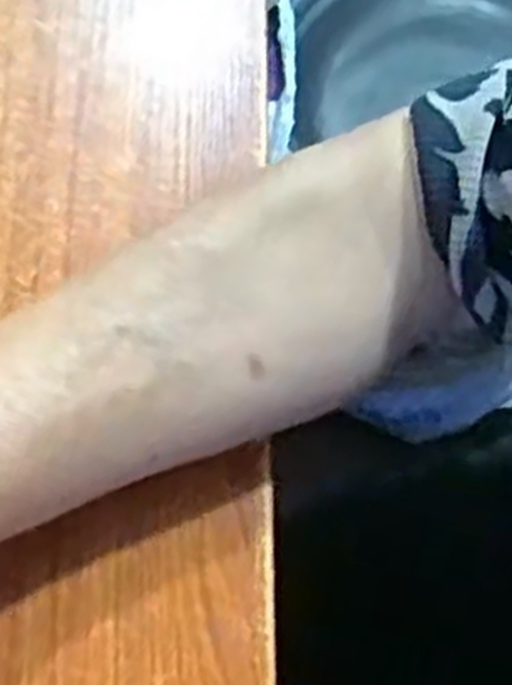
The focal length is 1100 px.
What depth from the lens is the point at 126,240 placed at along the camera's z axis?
397mm

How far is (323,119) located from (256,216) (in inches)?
11.97

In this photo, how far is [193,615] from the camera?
1.149 feet

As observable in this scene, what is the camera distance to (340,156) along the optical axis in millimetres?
353

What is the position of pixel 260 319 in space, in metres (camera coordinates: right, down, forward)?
(0.001, -0.008, 0.333)

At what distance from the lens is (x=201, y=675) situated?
34.6cm

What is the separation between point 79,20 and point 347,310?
17.7 centimetres

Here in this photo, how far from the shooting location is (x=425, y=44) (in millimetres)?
646

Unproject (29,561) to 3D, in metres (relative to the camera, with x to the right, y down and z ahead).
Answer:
(-0.070, 0.067, 0.348)

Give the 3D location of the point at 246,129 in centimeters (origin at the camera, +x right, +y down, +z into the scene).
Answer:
(-0.4, -8.2, 41.6)

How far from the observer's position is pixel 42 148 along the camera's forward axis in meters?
0.41

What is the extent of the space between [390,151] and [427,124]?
0.01m

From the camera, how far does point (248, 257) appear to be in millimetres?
339

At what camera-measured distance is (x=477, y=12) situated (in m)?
0.64

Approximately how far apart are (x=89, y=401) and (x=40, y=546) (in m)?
0.06

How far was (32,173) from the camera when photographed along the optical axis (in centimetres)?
40.3

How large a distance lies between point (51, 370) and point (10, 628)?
8.3 centimetres

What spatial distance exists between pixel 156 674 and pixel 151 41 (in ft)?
0.78
